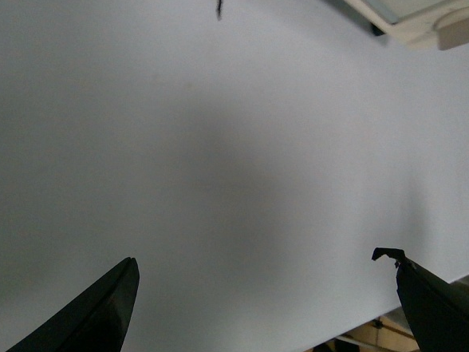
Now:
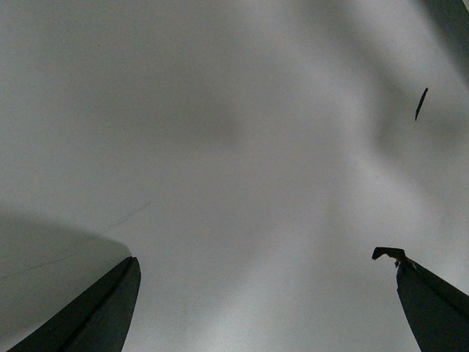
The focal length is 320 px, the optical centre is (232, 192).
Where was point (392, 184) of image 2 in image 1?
[224, 93]
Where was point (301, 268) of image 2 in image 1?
[139, 195]
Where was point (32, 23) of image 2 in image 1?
out of view
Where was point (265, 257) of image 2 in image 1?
[87, 195]
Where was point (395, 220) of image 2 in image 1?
[240, 126]
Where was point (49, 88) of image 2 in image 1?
out of view
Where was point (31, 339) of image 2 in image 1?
on the gripper
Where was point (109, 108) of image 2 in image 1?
out of view
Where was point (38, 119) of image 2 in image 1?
out of view
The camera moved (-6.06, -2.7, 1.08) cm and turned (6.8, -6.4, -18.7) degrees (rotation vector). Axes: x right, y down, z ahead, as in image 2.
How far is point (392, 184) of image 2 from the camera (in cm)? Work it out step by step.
In image 1: (224, 93)
Lens distortion: small
Without the rotation = (224, 93) rotated by (-6.8, 6.4, 18.7) degrees = (284, 140)
Parallax in x = 284 − 392 = -108 px
Pixels from centre = 284 − 232 = 52 px
Depth = (focal length × move right − pixels from centre × move ahead) / parallax = (320 × (-6.06) − 52 × 1.08) / (-108) = (-1939.2 − 56.16) / (-108) = -1995.36 / (-108) = 18.5 cm
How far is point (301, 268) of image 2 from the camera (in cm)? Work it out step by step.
In image 1: (139, 195)
Lens distortion: small
Without the rotation = (139, 195) rotated by (-6.8, 6.4, 18.7) degrees = (174, 208)
Parallax in x = 174 − 301 = -127 px
Pixels from centre = 174 − 232 = -58 px
Depth = (focal length × move right − pixels from centre × move ahead) / parallax = (320 × (-6.06) − (-58) × 1.08) / (-127) = (-1939.2 − (-62.64)) / (-127) = -1876.56 / (-127) = 14.8 cm
